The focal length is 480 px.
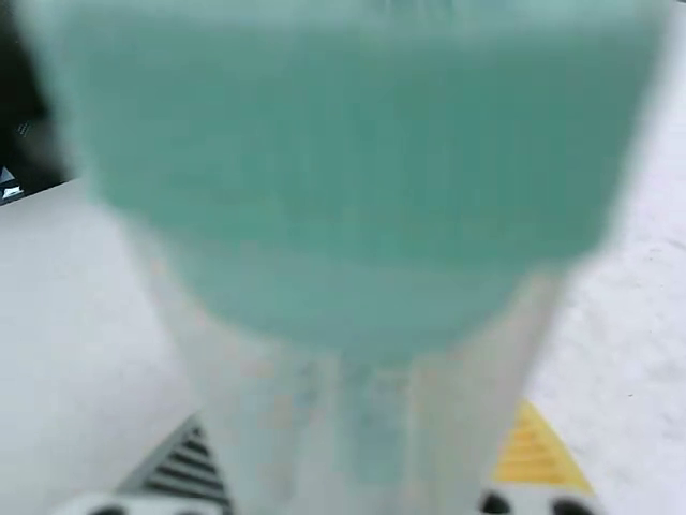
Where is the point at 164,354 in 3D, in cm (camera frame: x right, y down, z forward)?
(-10.3, 5.7, 27.9)

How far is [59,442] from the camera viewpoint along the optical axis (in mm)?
247

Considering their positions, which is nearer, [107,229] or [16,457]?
[16,457]

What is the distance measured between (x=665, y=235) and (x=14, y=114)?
0.588 metres

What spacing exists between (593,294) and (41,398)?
313 mm

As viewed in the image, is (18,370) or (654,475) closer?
(654,475)

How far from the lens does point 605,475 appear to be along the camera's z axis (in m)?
0.207

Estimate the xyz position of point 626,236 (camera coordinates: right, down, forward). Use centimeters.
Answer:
(17.6, -1.2, 30.2)

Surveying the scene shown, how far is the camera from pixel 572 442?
0.219 meters

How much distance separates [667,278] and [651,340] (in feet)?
0.158

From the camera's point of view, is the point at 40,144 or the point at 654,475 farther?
the point at 40,144

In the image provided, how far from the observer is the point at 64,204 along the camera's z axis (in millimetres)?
397

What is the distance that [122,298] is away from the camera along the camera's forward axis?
31.4 cm

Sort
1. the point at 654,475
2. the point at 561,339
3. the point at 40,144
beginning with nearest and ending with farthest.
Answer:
the point at 654,475
the point at 561,339
the point at 40,144

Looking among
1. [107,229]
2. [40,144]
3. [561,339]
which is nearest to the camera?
[561,339]

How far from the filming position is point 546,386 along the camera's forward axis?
0.784 ft

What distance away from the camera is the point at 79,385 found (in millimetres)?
271

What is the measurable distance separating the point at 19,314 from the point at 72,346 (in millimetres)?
55

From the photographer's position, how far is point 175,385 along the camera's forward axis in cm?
26.3

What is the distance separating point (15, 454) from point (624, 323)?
1.058 ft

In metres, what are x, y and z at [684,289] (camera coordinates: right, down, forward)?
(0.189, 0.019, 0.269)

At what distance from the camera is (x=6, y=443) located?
250 mm

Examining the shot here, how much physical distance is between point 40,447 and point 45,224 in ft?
0.652
